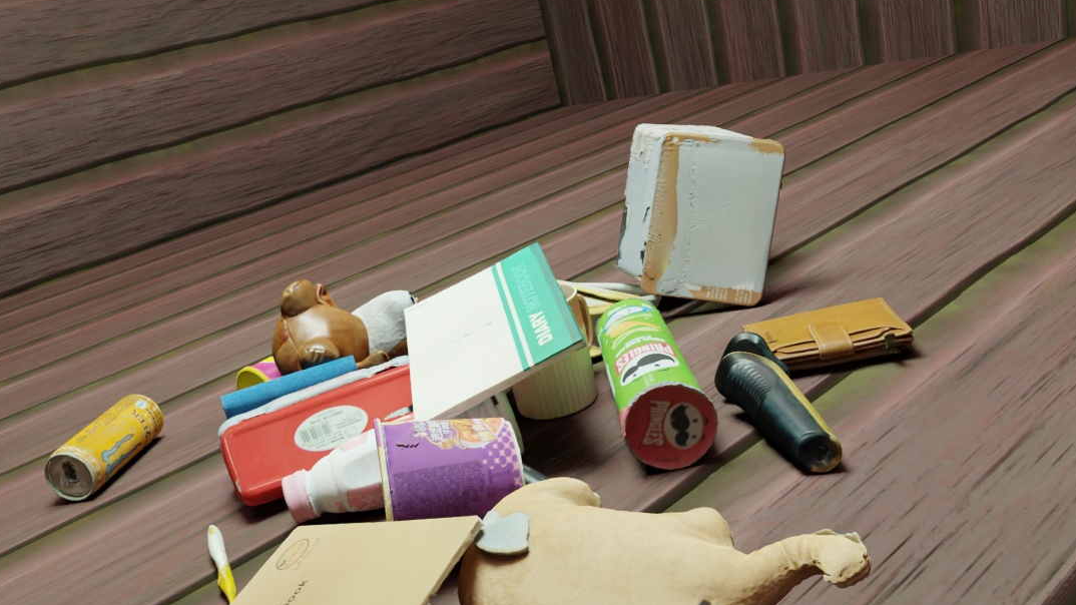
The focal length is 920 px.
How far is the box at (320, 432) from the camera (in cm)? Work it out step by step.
Opposite edges: (227, 470), (411, 396)
Physical size parallel to the image plane ≈ 18.7 cm
Size in pixels = √((411 - 227)² + (470 - 396)²) = 198 px
Distance = focal length · physical size / size in pixels = 920 · 18.7 / 198 = 86.9 cm
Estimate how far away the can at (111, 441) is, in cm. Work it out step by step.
Opposite edges: (52, 490), (159, 406)
Physical size parallel to the image plane ≈ 14.7 cm
Size in pixels = √((159 - 52)² + (490 - 406)²) = 136 px
Distance = focal length · physical size / size in pixels = 920 · 14.7 / 136 = 99.4 cm
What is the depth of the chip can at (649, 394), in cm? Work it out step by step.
Opposite edges: (607, 310), (694, 464)
Physical size parallel to the image plane ≈ 15.4 cm
Size in pixels = √((694 - 607)² + (464 - 310)²) = 177 px
Distance = focal length · physical size / size in pixels = 920 · 15.4 / 177 = 80.0 cm
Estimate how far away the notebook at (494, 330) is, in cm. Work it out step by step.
Opposite edges: (410, 388), (569, 306)
Physical size parallel to the image plane ≈ 15.7 cm
Size in pixels = √((569 - 410)² + (388 - 306)²) = 179 px
Distance = focal length · physical size / size in pixels = 920 · 15.7 / 179 = 80.7 cm
